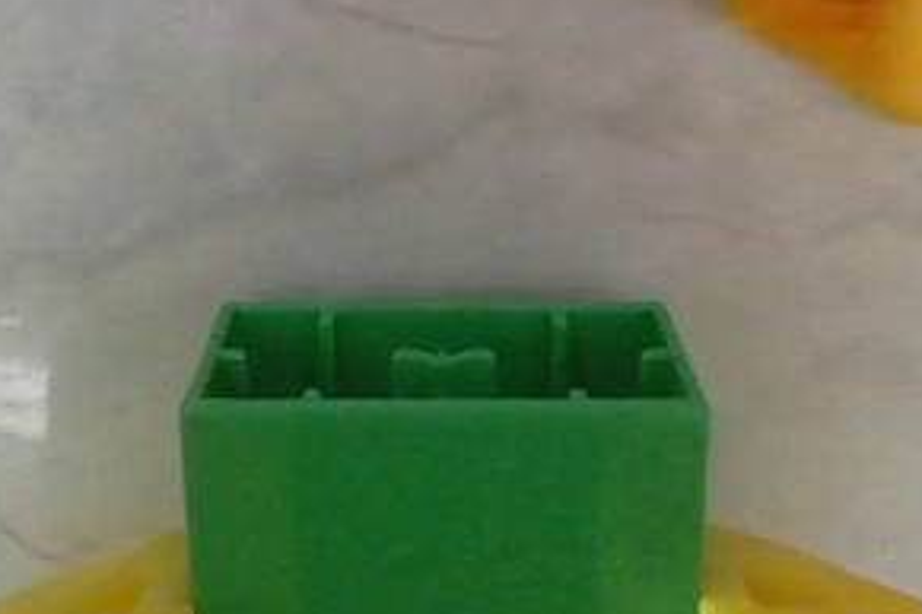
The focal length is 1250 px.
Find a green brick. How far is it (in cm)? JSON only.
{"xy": [449, 494], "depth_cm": 7.6}
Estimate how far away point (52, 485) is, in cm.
9.6
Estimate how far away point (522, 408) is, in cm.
7.5
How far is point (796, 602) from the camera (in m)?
0.077
